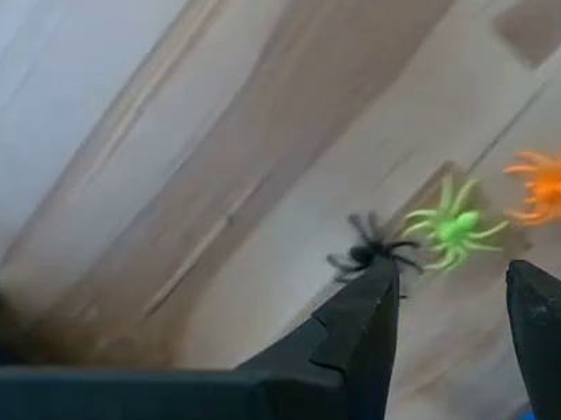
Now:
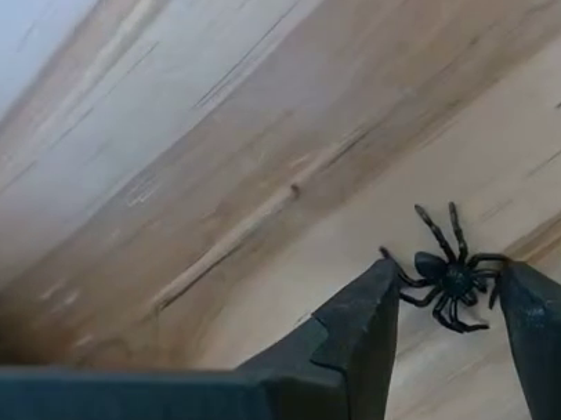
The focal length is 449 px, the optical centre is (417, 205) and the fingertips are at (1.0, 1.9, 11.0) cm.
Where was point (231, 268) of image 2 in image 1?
[194, 278]
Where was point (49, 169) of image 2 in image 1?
[76, 224]
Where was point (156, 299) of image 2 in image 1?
[148, 306]
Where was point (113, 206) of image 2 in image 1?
[117, 245]
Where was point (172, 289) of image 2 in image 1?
[157, 298]
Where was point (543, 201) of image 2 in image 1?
[387, 205]
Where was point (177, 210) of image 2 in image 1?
[157, 243]
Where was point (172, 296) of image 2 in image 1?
[158, 303]
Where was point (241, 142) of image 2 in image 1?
[194, 192]
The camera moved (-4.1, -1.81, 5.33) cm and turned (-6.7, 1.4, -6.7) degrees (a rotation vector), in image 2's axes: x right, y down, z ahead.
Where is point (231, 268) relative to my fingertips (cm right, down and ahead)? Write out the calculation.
In image 1: (194, 278)
Lens distortion: small
Corrected for the turn = (194, 278) rotated by (6.7, -1.4, 6.7) degrees = (178, 198)
Parallax in y = 198 − 268 = -70 px
Pixels from centre = 198 − 205 = -7 px
Depth = (focal length × move down − pixels from centre × move ahead) ÷ parallax = (449 × (-1.81) − (-7) × 5.33) ÷ (-70) = (-812.69 − (-37.31)) ÷ (-70) = -775.38 ÷ (-70) = 11.1 cm
Right of the camera = (x − centre x) × depth ÷ focal length = (231 − 417) × 11.1 ÷ 449 = -4.6 cm
Down from the camera = (y − centre y) × depth ÷ focal length = (268 − 205) × 11.1 ÷ 449 = 1.6 cm
Offset = (right, down, depth) − fingertips = (-4.6, 1.6, 11.1) − (1.0, 1.9, 11.0) = (-5.6, -0.3, 0.1) cm
Between the fingers? no
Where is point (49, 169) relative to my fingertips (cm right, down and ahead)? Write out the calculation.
In image 1: (76, 224)
Lens distortion: small
Corrected for the turn = (76, 224) rotated by (6.7, -1.4, 6.7) degrees = (59, 130)
Parallax in y = 130 − 169 = -39 px
Pixels from centre = 130 − 205 = -75 px
Depth = (focal length × move down − pixels from centre × move ahead) ÷ parallax = (449 × (-1.81) − (-75) × 5.33) ÷ (-39) = (-812.69 − (-399.75)) ÷ (-39) = -412.94 ÷ (-39) = 10.6 cm
Right of the camera = (x − centre x) × depth ÷ focal length = (49 − 417) × 10.6 ÷ 449 = -8.7 cm
Down from the camera = (y − centre y) × depth ÷ focal length = (169 − 205) × 10.6 ÷ 449 = -0.8 cm
Offset = (right, down, depth) − fingertips = (-8.7, -0.8, 10.6) − (1.0, 1.9, 11.0) = (-9.7, -2.7, -0.4) cm
Between the fingers? no
